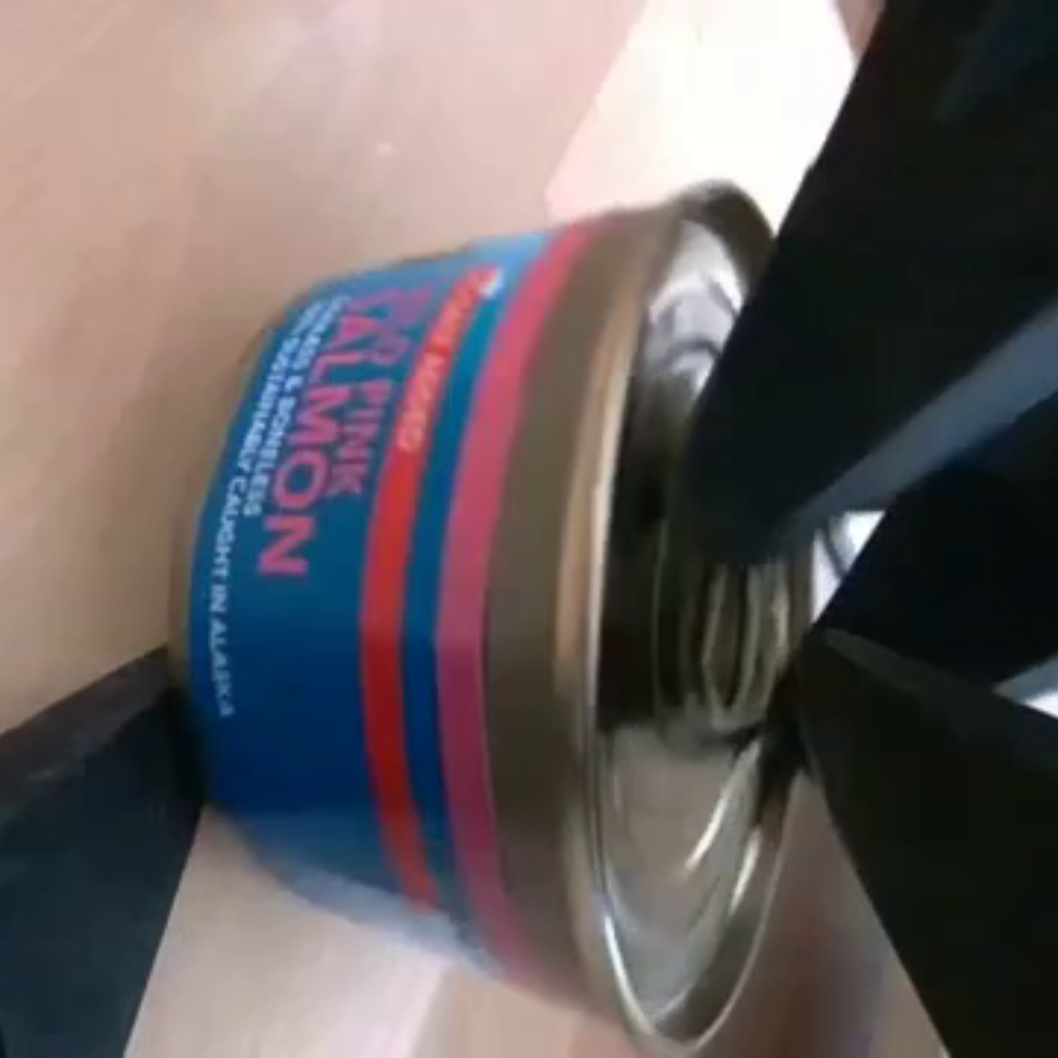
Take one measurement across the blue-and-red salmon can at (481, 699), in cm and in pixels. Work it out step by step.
Actual size ≈ 6.9 cm
Edge pixels: (466, 247), (490, 966)
Apparent size = sqrt((490 - 466)^2 + (966 - 247)^2) = 719 px
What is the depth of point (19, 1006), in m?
0.07
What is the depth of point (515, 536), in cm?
7.5
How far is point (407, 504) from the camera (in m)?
0.08
